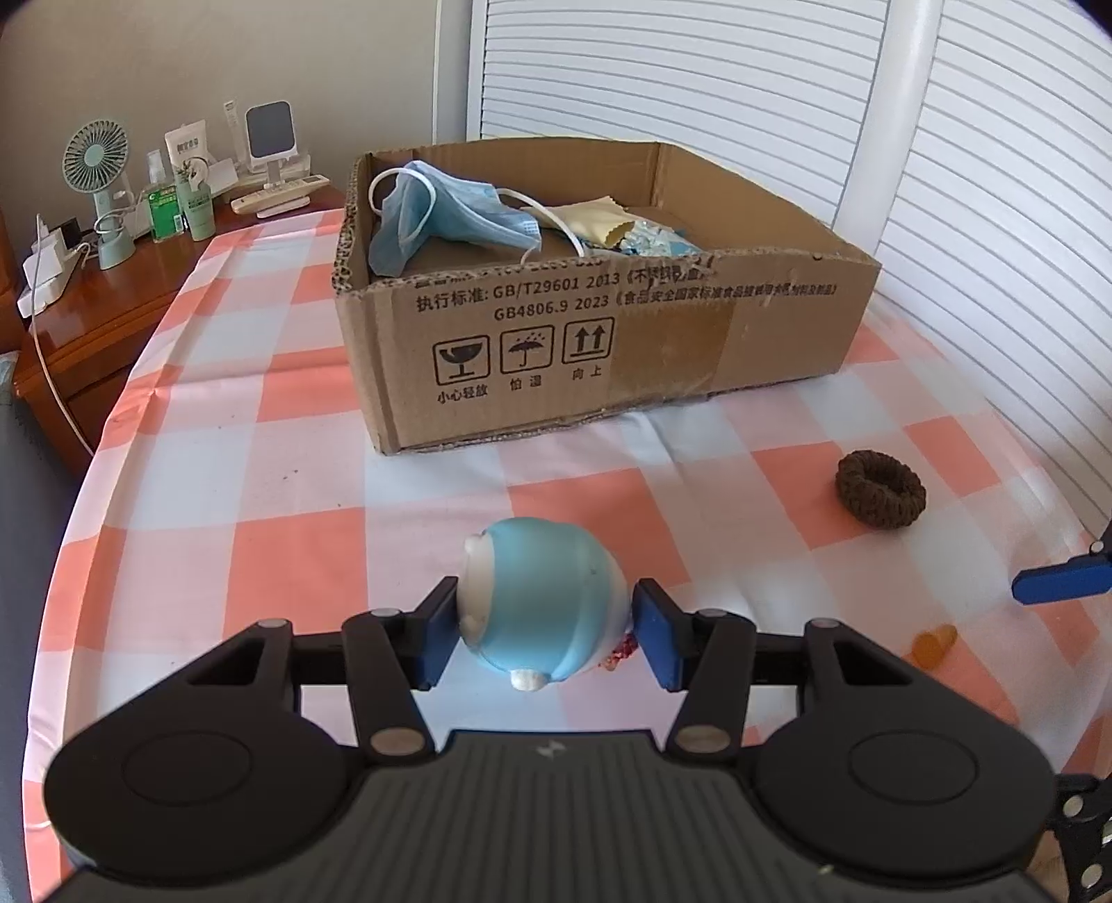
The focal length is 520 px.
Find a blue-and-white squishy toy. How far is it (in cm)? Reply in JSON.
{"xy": [538, 611], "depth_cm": 12.2}
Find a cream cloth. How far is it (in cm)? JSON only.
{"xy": [591, 219], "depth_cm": 30.9}
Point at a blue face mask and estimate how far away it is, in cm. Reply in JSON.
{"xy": [445, 208], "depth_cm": 28.0}
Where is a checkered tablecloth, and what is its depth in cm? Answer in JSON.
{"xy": [292, 500], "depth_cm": 18.9}
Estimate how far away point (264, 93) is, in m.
0.602
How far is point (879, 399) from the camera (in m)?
0.263
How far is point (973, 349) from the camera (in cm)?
35.2
